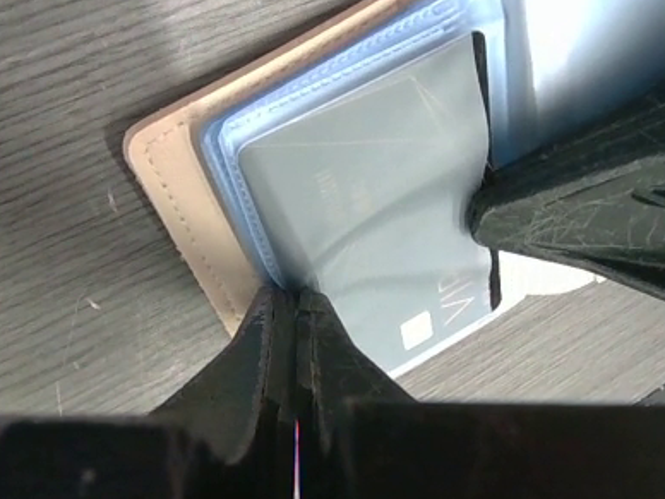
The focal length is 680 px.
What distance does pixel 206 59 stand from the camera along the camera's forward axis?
0.383ft

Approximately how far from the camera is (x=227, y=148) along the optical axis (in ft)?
0.406

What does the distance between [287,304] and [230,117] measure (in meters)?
0.037

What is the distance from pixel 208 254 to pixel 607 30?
0.095 metres

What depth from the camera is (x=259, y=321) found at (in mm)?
117

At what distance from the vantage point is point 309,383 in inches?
3.54

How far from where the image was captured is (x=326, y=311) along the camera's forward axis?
0.124 m

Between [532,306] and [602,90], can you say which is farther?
[532,306]

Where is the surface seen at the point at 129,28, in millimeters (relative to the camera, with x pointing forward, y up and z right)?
(107, 36, -33)

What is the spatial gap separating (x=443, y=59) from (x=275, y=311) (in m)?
0.061

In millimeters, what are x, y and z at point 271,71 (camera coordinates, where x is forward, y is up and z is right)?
(123, 33, -11)

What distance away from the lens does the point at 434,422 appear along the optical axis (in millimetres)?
34

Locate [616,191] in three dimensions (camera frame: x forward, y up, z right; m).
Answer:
(0.139, 0.012, 0.058)

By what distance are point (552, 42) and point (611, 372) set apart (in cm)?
17.2

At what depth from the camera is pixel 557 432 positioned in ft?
0.112

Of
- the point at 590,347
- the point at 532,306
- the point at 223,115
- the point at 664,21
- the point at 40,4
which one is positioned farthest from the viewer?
the point at 590,347

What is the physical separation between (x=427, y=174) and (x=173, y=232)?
0.182 ft

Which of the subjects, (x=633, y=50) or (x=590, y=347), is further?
(x=590, y=347)

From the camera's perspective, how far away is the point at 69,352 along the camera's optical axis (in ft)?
0.442

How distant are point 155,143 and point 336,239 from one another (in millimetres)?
45

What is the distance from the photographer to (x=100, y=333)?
0.136 meters

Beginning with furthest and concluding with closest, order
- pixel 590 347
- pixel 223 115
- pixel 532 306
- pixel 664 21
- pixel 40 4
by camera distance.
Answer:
pixel 590 347 → pixel 532 306 → pixel 664 21 → pixel 223 115 → pixel 40 4
